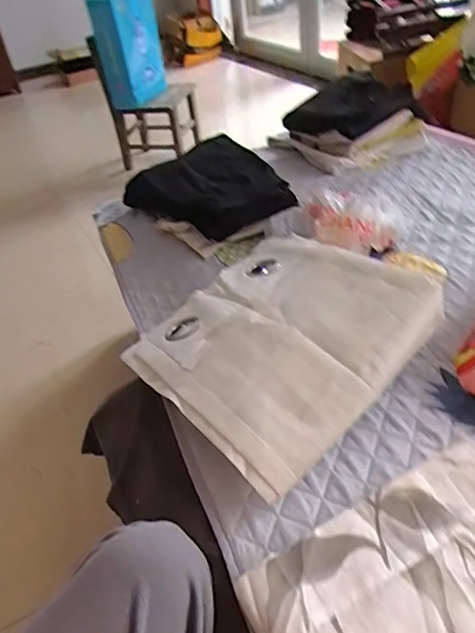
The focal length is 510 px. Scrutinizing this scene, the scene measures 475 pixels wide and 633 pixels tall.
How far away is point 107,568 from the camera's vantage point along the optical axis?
18.05 inches

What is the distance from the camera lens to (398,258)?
0.912 meters

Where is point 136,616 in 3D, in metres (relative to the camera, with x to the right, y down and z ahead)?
(-0.085, 0.253, 0.428)

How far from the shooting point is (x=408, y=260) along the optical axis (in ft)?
2.913

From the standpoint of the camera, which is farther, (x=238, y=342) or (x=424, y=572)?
(x=238, y=342)

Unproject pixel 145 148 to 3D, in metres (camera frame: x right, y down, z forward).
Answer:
(-0.484, -0.881, 2.662)

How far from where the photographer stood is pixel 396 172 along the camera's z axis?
3.760 ft

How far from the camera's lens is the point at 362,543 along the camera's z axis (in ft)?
1.615

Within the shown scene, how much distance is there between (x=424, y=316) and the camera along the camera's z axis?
599 millimetres

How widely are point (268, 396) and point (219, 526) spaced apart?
14.6 centimetres

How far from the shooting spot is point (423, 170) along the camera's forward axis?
44.42 inches

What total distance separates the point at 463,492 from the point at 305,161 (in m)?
0.872

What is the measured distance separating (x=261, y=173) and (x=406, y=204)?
12.02 inches

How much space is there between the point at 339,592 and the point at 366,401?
19.3 centimetres

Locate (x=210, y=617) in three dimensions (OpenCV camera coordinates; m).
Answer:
(-0.024, 0.270, 0.455)

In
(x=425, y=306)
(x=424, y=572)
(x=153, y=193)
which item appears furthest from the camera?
(x=153, y=193)

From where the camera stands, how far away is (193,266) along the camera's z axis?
0.973 meters

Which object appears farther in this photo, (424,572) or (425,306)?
(425,306)

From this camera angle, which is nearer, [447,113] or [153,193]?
[153,193]

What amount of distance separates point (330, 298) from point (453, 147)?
2.425 ft

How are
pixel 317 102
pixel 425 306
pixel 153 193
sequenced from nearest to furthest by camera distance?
pixel 425 306 → pixel 153 193 → pixel 317 102

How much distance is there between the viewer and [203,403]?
0.592 metres

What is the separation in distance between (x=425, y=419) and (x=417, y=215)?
0.512 metres
